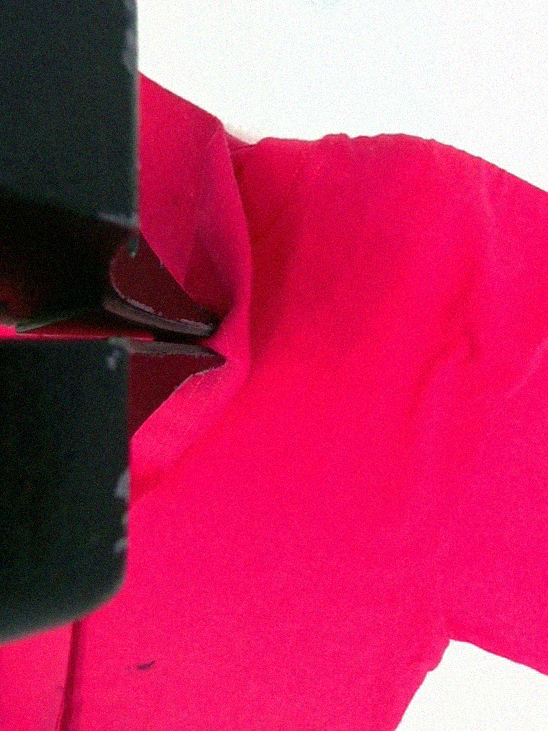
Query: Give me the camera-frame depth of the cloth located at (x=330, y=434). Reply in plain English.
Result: The depth at the cloth located at (x=330, y=434) is 220 mm.
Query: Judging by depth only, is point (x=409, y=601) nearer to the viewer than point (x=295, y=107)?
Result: no
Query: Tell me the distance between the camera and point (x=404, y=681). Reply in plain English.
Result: Along the camera's viewing axis, point (x=404, y=681) is 266 mm out.
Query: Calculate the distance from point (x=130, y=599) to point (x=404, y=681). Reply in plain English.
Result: Going straight from point (x=130, y=599) to point (x=404, y=681) covers 176 mm.
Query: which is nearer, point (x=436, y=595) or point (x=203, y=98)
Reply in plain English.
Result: Comparing how far point (x=436, y=595) and point (x=203, y=98) are from the camera, the nearer is point (x=203, y=98).
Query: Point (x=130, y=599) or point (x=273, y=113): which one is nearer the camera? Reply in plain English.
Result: Out of point (x=130, y=599) and point (x=273, y=113), closest to the camera is point (x=273, y=113).
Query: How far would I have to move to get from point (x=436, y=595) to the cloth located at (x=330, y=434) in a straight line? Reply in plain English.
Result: distance from point (x=436, y=595) to the cloth located at (x=330, y=434) is roughly 111 mm
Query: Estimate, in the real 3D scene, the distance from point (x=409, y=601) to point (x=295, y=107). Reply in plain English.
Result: Straight-line distance, point (x=409, y=601) to point (x=295, y=107): 250 mm.
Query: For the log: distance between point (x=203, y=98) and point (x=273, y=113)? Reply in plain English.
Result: A string stretched from point (x=203, y=98) to point (x=273, y=113) would measure 29 mm.
